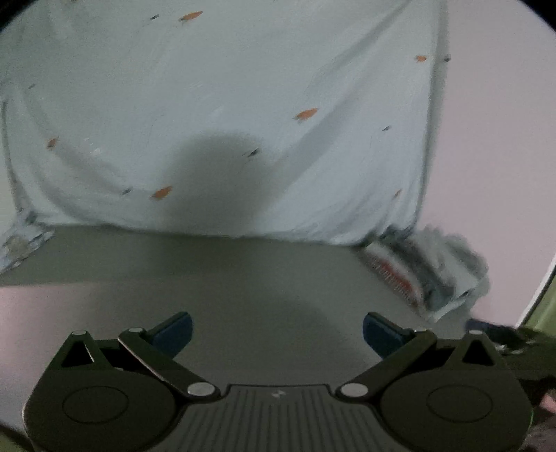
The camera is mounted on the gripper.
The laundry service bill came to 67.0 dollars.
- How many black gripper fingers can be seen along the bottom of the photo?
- There are two black gripper fingers.
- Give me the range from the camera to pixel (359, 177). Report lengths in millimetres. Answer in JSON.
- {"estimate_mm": 782}
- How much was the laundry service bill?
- The laundry service bill was 67.0 dollars.
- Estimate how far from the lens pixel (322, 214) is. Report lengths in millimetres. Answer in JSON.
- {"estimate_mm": 821}
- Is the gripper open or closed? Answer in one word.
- Open
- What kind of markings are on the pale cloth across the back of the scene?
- Scattered small orange-brown and grey marks
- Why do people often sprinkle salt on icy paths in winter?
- Salt lowers the freezing point of water, which helps melt the ice.
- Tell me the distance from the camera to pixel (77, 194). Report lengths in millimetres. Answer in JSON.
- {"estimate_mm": 647}
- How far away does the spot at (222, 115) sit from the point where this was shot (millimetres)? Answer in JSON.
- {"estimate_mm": 636}
